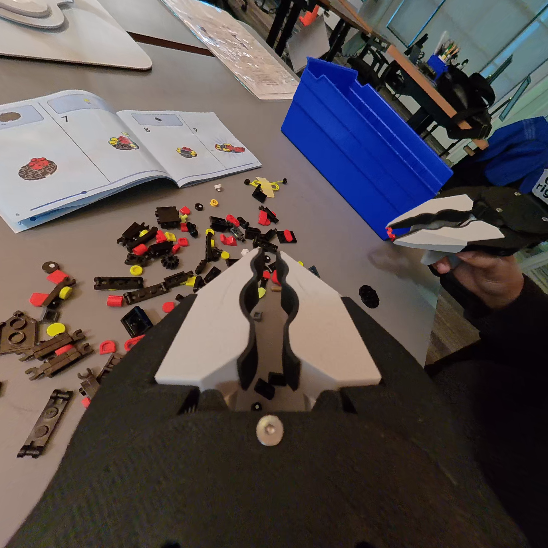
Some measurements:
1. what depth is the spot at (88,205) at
173 mm
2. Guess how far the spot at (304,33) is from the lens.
2419 mm
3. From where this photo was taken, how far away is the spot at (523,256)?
3498 mm
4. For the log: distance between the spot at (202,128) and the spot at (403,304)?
365 mm
